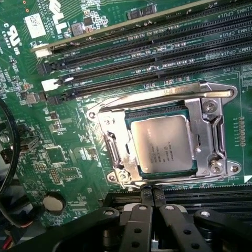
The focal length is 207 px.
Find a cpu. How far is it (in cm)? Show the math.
Pixel: (161, 142)
Edge pixels: (135, 148), (191, 141)
Apparent size = √((191 − 135)² + (148 − 141)²) = 56 px
Physical size ≈ 3.9 cm
Distance = focal length × physical size ÷ apparent size = 207 × 3.9 ÷ 56 = 14.4 cm
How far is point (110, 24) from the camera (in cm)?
12.8
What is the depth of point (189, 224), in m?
0.087
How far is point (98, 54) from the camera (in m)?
0.133
